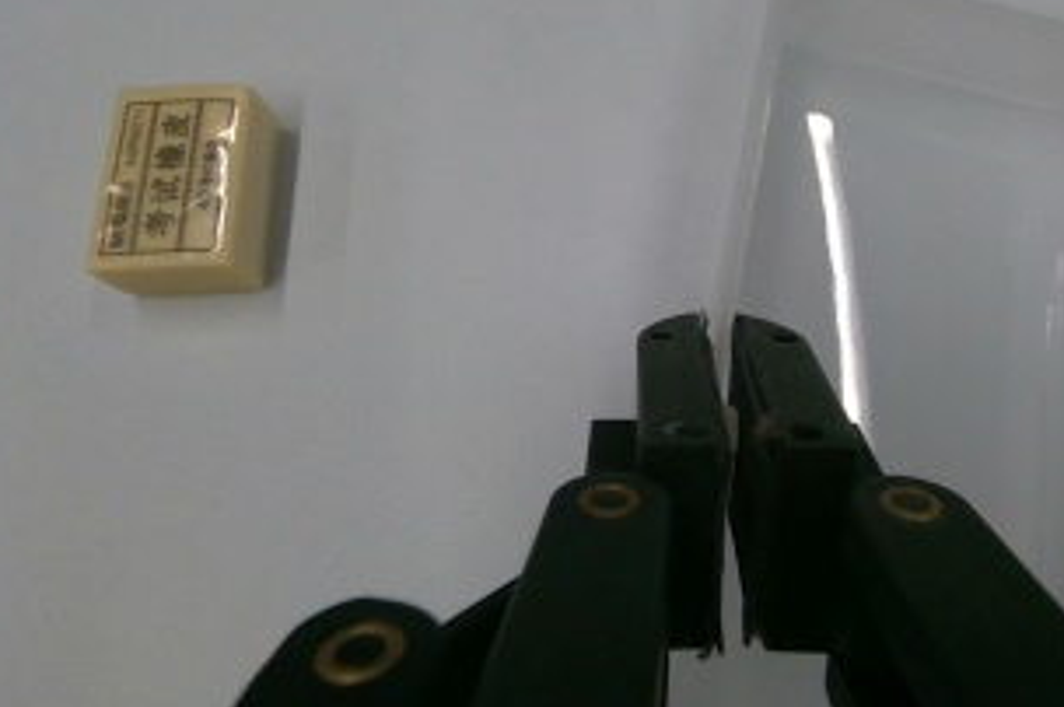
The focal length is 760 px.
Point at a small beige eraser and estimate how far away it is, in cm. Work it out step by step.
Position in the image: (180, 239)
Edges: (176, 292), (191, 86)
Apparent size = √((191 - 176)² + (292 - 86)²) = 207 px
Actual size ≈ 3.4 cm
Depth = focal length × actual size / apparent size = 760 × 3.4 / 207 = 12.5 cm
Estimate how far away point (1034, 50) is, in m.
0.132
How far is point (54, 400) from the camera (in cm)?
12.2
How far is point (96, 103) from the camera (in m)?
0.139
